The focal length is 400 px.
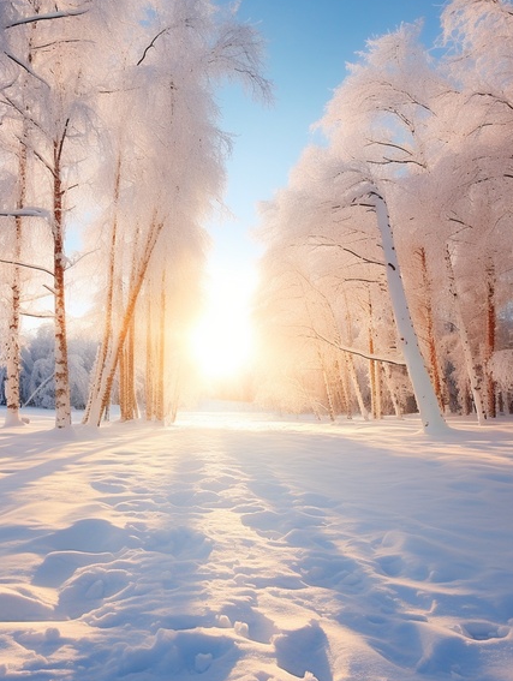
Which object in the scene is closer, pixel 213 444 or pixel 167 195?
pixel 213 444

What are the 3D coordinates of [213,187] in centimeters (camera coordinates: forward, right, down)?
(1014, -108, -379)

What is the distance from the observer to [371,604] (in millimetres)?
1975

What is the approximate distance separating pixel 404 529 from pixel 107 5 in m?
9.76

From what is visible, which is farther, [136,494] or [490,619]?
[136,494]

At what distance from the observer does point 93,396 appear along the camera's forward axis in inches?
416

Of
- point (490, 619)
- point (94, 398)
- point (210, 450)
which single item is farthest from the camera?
point (94, 398)

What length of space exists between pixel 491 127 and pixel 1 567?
10451mm

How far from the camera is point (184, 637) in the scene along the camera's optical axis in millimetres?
1573

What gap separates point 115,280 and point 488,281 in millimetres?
12441

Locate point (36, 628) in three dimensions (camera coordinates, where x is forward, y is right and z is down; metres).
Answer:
(1.59, -0.91, 1.20)

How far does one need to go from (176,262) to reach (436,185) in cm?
750

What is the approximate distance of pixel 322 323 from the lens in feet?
47.9

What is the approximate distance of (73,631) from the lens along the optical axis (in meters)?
1.61

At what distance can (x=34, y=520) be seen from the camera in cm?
284

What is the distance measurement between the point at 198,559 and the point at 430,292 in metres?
12.8

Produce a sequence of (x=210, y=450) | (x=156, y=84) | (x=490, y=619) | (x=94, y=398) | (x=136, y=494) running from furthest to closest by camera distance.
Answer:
(x=94, y=398), (x=156, y=84), (x=210, y=450), (x=136, y=494), (x=490, y=619)

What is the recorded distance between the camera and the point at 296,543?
272 cm

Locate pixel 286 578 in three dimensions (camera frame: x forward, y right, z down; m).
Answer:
(2.21, 0.17, 1.37)

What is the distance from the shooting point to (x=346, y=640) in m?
1.64

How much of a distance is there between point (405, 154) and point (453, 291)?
3.79 meters

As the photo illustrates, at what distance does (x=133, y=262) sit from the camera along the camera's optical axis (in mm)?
11224

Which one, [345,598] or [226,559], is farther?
[226,559]
